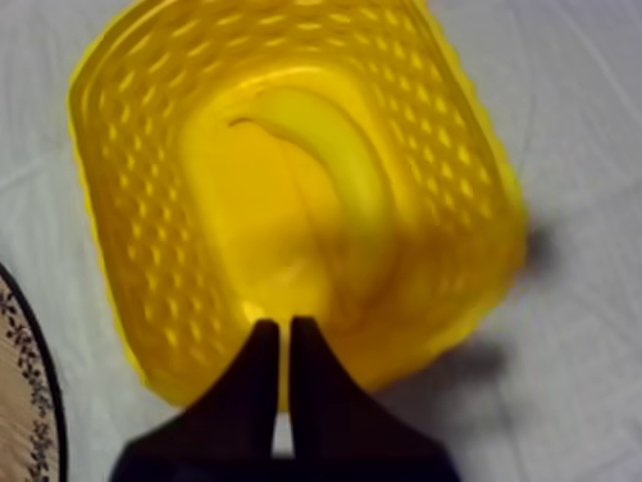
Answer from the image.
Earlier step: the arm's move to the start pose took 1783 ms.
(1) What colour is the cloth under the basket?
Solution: White or light grey
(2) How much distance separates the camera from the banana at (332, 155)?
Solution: 30.8 centimeters
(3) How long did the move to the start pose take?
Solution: The move to the start pose took 1783 ms.
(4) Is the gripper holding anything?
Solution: Nothing visible between its jaws
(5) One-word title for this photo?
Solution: Banana
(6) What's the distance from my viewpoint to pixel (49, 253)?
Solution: 32.5 centimeters
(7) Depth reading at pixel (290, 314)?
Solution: 29.8 centimeters
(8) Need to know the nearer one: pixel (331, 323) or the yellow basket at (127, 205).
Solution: The yellow basket at (127, 205)
